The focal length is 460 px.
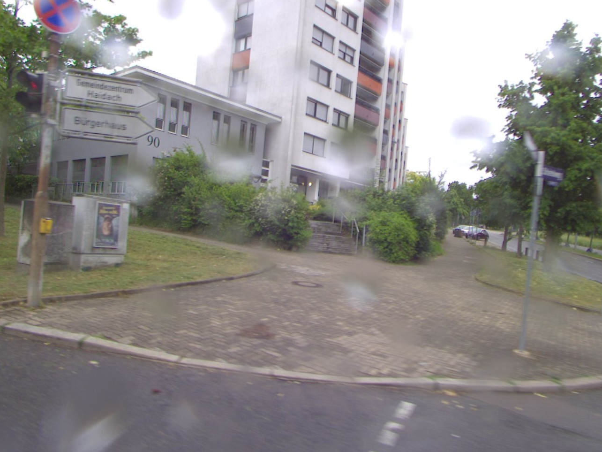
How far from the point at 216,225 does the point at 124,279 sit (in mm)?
12492

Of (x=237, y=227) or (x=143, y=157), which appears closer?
(x=237, y=227)

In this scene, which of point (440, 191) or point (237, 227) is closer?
point (237, 227)

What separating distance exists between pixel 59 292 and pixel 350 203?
17.5m

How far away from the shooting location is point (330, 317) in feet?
26.5

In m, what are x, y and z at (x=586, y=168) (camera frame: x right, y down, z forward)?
(10.69, -2.07, 17.08)

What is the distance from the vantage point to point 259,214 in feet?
63.3

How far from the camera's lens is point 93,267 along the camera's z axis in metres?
9.39

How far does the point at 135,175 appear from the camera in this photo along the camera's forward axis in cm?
2717

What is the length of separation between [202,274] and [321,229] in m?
13.6

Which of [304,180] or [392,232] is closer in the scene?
[392,232]

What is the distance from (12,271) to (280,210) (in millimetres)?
11358

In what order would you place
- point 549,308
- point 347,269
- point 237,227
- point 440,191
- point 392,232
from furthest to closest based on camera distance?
point 440,191 → point 237,227 → point 392,232 → point 347,269 → point 549,308

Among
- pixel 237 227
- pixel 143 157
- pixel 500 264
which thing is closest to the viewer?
pixel 237 227

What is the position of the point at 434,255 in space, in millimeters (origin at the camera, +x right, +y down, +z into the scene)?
(6177, 1288, 21062)

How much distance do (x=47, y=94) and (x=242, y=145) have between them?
28848 mm

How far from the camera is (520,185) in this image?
20.4 meters

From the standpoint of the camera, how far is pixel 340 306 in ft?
29.6

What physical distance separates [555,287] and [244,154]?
2286 cm

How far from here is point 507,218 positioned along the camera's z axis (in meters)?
33.6

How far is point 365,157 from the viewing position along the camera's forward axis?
42.9m

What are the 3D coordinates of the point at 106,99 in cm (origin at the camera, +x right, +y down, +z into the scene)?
(-272, -170, 666)

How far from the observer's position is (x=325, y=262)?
16.9 m
